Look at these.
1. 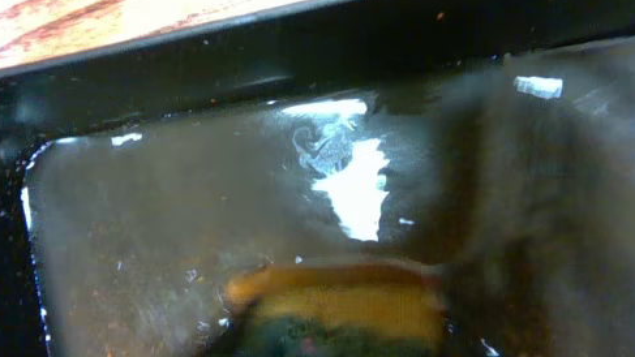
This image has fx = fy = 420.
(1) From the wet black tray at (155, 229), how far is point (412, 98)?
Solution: 70 mm
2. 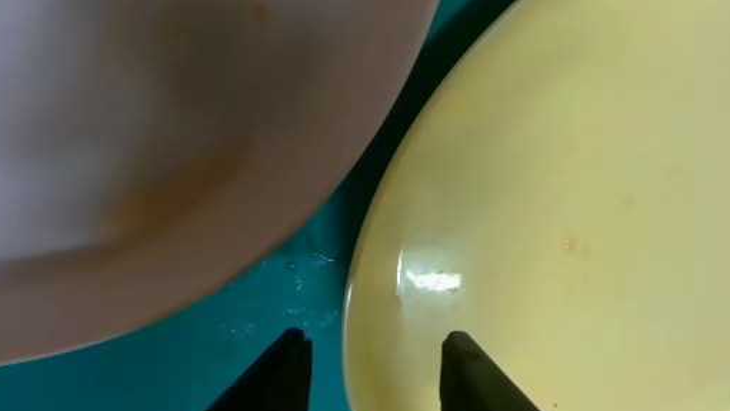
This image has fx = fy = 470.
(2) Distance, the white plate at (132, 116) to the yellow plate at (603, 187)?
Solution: 107 mm
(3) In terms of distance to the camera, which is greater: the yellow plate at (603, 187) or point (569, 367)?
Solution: Point (569, 367)
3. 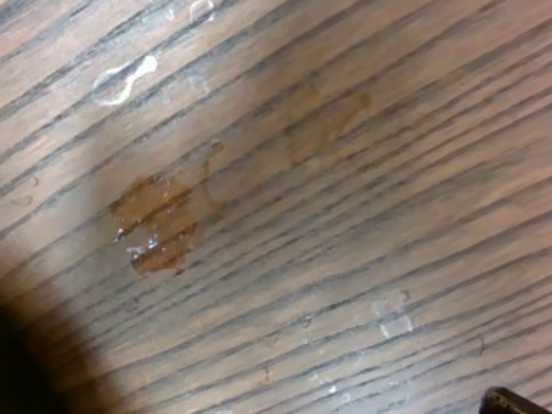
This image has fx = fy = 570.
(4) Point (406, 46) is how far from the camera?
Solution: 164 mm
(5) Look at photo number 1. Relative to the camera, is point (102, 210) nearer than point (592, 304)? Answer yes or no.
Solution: No
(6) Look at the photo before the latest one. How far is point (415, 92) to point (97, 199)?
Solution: 72 mm
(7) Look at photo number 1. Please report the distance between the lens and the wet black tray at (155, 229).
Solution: 107 mm
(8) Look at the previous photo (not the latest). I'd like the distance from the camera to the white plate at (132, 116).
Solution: 96 mm
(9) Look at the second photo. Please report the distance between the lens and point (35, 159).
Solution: 98 mm
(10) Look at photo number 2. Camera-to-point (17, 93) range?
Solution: 92 mm
